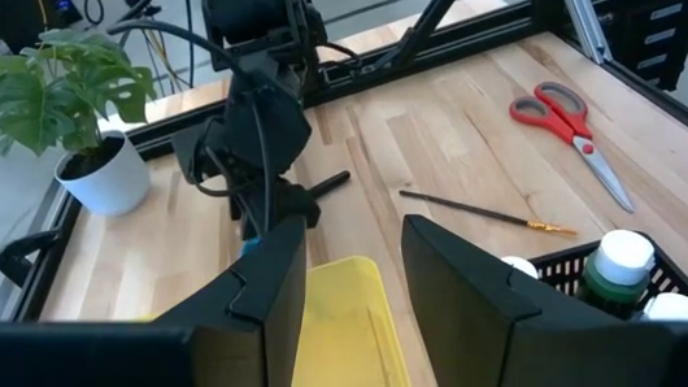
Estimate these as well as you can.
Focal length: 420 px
Question: how much further forward from the jaw tips to the thin dark-handled paintbrush
(A) 7.6cm
(B) 23.9cm
(C) 13.5cm
Answer: B

Question: how much to nudge the hand left or right for the thin dark-handled paintbrush
(A) 20.0cm right
(B) 20.0cm left
Answer: A

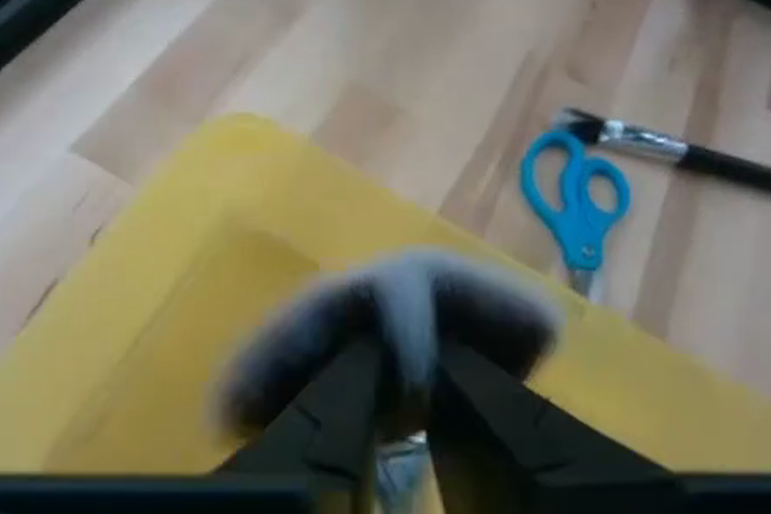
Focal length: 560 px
Question: how much further forward from the jaw tips to the broad black-bristled brush at pixel x=606, y=131
(A) 52.1cm
(B) 32.7cm
(C) 20.6cm
Answer: C

Question: how much to nudge the hand left or right for the broad black-bristled brush at pixel x=606, y=131
(A) 12.5cm right
(B) 12.5cm left
Answer: A

